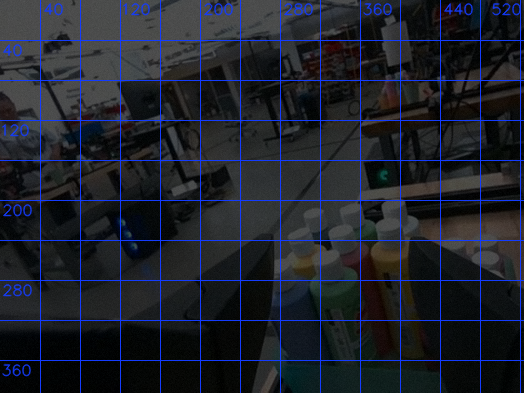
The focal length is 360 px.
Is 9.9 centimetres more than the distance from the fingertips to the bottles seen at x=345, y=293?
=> No
